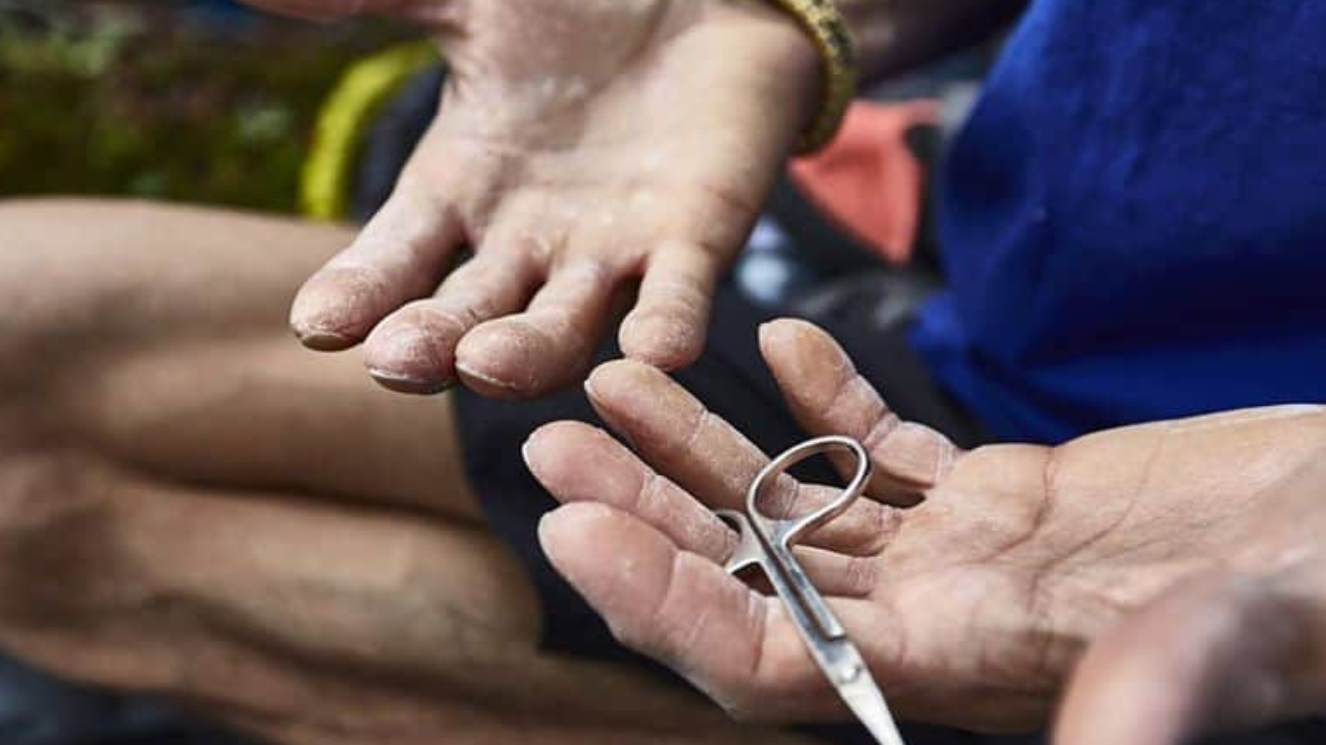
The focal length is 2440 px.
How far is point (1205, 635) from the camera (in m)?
0.373
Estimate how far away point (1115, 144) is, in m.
0.557
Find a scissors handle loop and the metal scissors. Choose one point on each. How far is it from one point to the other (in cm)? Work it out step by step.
Scissors handle loop: at (828, 507), depth ≈ 47.7 cm
Metal scissors: at (804, 597), depth ≈ 44.3 cm
Offset across the image ≈ 1.7 cm
Depth offset = 47.7 - 44.3 = 3.4 cm
Distance = √(offset across the image² + depth offset²) = √(1.7² + 3.4²) = 3.8 cm
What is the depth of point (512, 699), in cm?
62.2
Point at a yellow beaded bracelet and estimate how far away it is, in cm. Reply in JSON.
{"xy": [806, 16], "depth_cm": 60.1}
